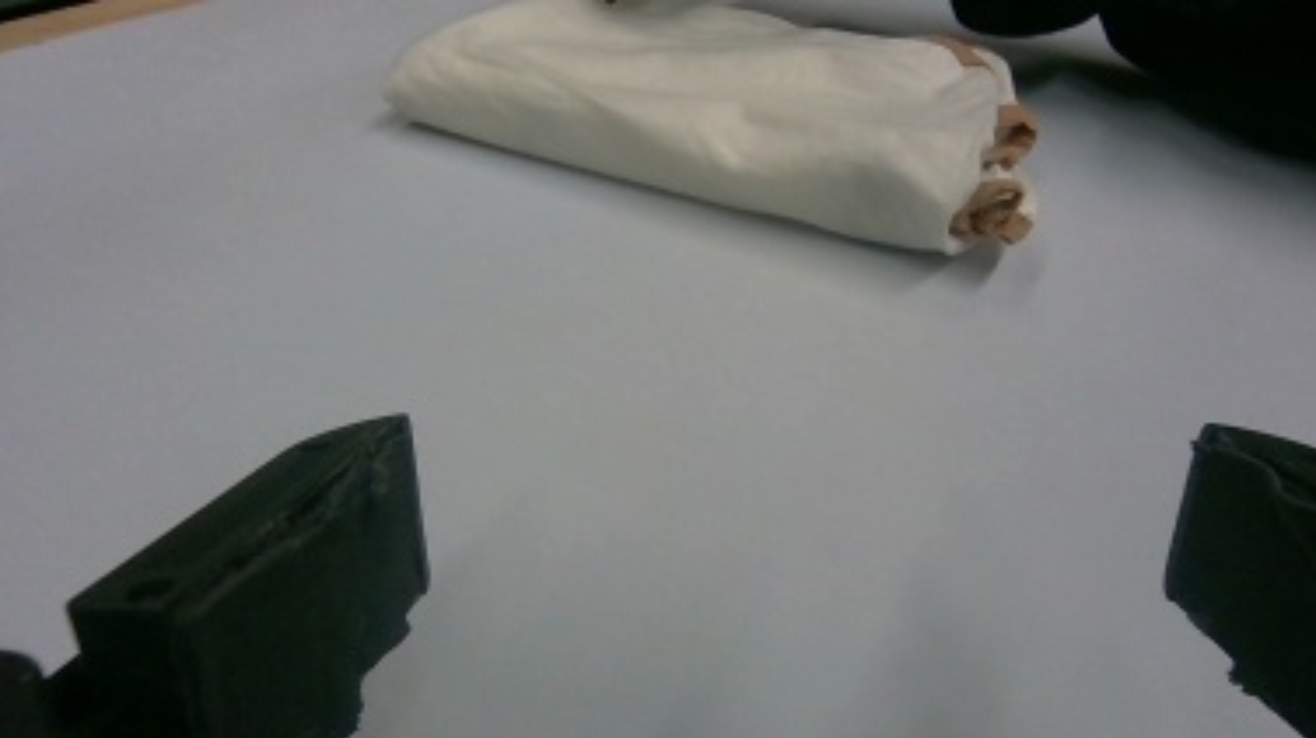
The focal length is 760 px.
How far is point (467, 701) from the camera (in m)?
0.13
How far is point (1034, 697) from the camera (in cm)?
14.3
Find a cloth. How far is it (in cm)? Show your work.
Position in the image: (719, 113)
Edges: (396, 65), (1023, 157)
Apparent size = √((1023 − 396)² + (157 − 65)²) = 634 px
Physical size ≈ 22.5 cm
Depth = focal length × physical size / apparent size = 760 × 22.5 / 634 = 27.0 cm
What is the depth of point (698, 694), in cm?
13.8
